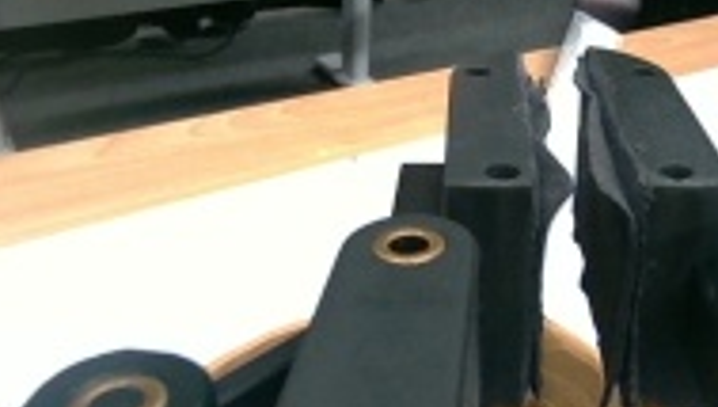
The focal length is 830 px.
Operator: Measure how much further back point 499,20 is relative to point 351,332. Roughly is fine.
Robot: 2260mm
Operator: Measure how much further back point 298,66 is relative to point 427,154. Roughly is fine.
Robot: 1697mm
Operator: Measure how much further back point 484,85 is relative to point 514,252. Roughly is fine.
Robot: 20mm
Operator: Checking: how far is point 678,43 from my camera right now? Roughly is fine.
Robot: 519mm
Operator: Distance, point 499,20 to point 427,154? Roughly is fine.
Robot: 2072mm
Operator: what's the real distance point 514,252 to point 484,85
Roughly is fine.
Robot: 29mm
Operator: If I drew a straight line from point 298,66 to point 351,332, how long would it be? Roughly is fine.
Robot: 2018mm
